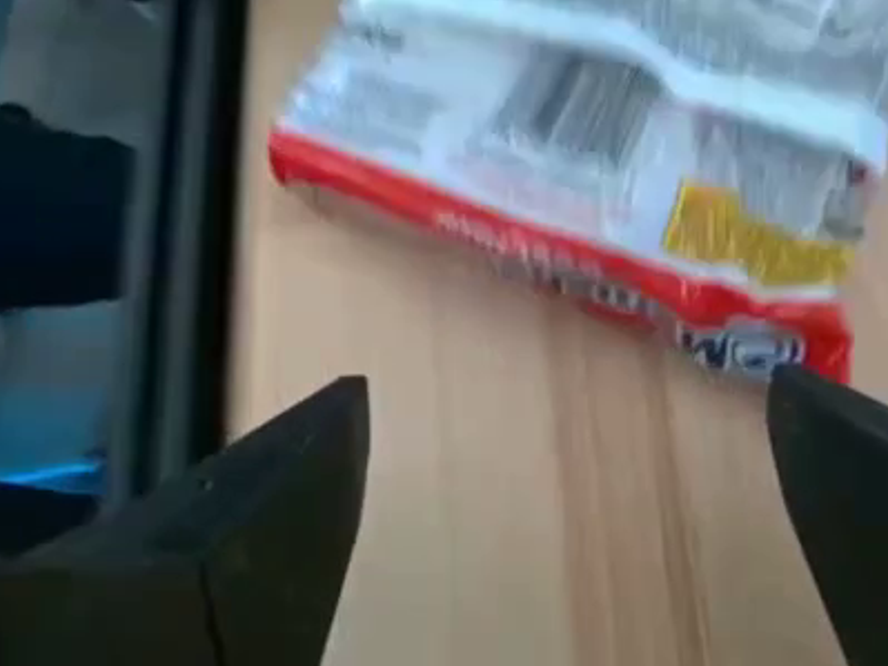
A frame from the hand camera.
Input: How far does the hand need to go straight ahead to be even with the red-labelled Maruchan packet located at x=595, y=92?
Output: 3.9 cm
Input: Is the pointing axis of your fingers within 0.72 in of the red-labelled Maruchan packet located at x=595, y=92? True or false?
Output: False
